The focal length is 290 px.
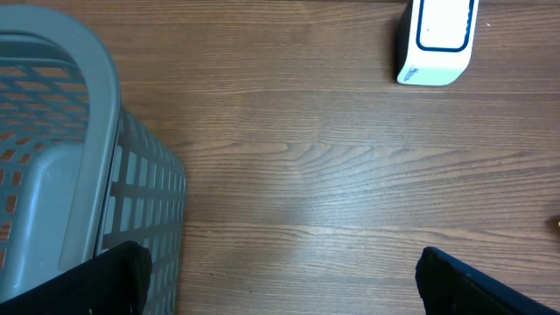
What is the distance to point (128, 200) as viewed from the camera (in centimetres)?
21.5

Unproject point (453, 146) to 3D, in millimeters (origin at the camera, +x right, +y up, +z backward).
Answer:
(266, 19, -436)

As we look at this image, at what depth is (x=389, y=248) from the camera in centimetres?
41.0

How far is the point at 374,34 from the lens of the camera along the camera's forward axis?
0.471 metres

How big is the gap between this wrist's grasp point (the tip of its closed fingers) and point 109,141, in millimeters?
120

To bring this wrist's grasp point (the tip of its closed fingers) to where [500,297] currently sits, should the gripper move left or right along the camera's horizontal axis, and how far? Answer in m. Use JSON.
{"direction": "right", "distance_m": 0.050}

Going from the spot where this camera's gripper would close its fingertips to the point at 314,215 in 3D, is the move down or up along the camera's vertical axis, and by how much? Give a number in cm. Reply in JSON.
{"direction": "down", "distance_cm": 5.0}

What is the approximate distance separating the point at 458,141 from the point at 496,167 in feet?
0.220

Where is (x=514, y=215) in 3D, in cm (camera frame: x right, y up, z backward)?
(34.4, -8.4, -41.6)

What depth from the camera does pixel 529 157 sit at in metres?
0.431

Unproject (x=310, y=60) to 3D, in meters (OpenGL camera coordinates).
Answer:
(0.047, 0.160, -0.464)

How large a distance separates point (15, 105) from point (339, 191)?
392mm

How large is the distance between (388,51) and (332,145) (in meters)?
0.186

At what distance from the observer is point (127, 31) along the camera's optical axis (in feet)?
1.574

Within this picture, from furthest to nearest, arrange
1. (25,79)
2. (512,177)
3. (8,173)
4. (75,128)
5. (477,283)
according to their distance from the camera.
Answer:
(512,177), (8,173), (75,128), (25,79), (477,283)

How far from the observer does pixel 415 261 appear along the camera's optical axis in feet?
1.334

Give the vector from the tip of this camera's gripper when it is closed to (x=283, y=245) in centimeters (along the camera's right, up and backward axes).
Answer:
(0.3, -9.2, -31.8)

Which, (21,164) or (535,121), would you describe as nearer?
(21,164)

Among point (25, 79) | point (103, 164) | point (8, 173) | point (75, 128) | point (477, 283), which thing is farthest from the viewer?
point (8, 173)

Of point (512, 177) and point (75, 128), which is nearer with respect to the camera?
point (75, 128)

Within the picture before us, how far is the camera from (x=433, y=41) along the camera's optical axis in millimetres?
394

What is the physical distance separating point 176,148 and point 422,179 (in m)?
0.379

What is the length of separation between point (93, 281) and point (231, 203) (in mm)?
357

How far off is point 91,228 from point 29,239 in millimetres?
374

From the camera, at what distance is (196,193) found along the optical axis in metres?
0.428

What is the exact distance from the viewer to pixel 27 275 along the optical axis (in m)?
0.396

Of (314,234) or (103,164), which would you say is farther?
(314,234)
